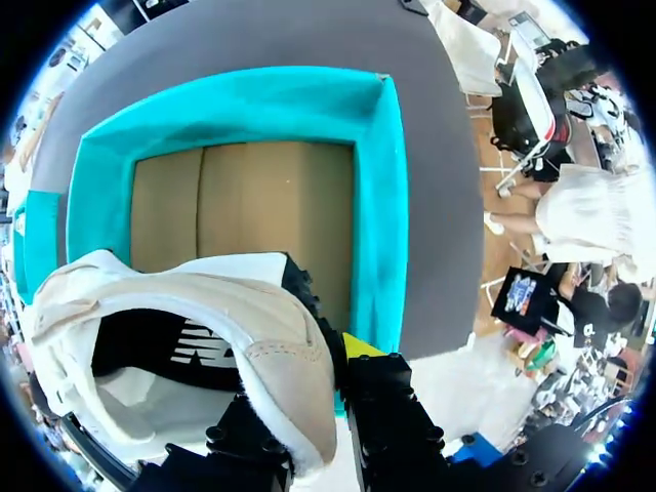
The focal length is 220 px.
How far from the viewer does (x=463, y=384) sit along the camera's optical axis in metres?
1.208

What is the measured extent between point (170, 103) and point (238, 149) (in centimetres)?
12.7

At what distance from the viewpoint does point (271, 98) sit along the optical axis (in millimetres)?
164

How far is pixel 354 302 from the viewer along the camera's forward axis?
0.270 metres

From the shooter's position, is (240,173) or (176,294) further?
(240,173)

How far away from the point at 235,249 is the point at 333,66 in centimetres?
32.9

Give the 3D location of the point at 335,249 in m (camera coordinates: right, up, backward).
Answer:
(0.012, 0.002, -0.274)

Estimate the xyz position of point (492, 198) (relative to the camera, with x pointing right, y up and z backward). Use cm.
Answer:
(113.0, 35.8, -112.1)

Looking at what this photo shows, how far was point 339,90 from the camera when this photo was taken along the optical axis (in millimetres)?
153

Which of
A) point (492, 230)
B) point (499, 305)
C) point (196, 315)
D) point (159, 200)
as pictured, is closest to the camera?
point (196, 315)

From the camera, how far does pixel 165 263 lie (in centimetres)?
25.5

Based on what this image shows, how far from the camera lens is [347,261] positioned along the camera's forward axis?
27.7 cm

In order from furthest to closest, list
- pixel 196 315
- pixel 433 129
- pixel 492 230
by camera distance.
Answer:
pixel 492 230
pixel 433 129
pixel 196 315

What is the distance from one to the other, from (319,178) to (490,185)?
1456mm

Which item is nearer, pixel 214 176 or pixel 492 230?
pixel 214 176

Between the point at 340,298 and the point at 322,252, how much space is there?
0.065 m

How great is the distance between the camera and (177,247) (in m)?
0.256

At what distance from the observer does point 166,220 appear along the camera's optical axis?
251mm

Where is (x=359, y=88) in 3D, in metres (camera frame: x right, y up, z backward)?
(0.029, 0.141, -0.148)

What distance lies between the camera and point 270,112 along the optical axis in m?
0.188

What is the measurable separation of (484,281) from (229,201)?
149.1 cm

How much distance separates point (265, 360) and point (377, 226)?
151 mm

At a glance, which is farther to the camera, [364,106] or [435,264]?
[435,264]
